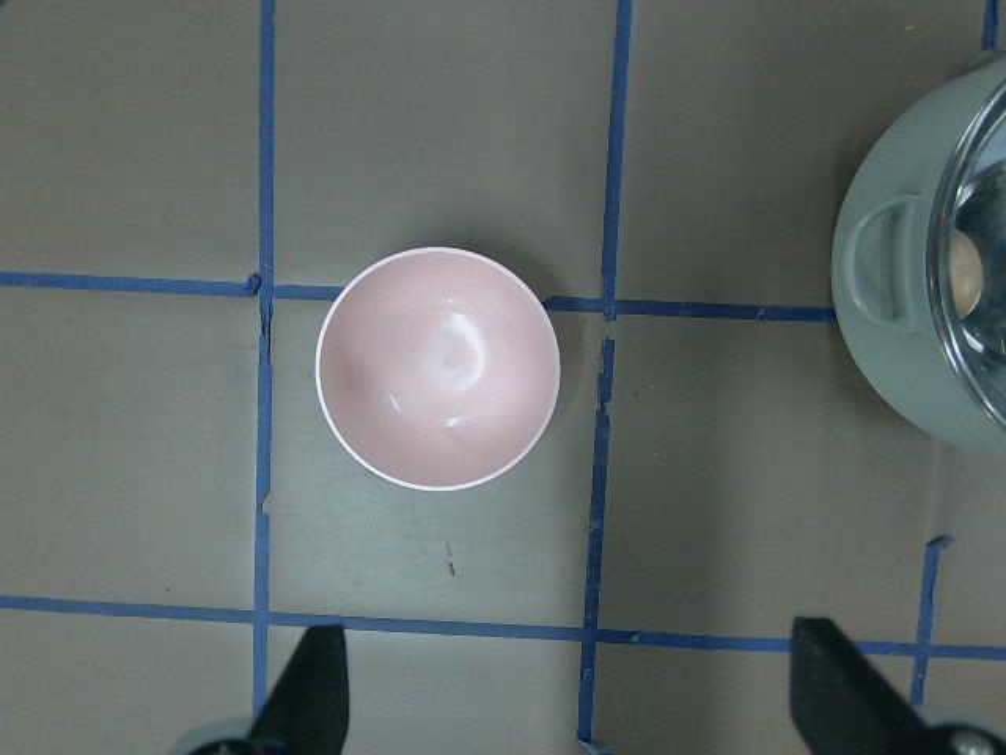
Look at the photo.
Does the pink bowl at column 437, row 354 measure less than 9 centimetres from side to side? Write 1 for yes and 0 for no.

0

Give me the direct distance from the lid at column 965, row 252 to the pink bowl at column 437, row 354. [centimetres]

33.3 centimetres

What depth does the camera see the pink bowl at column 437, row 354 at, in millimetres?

505 millimetres

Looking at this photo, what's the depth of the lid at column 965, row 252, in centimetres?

42.7 centimetres

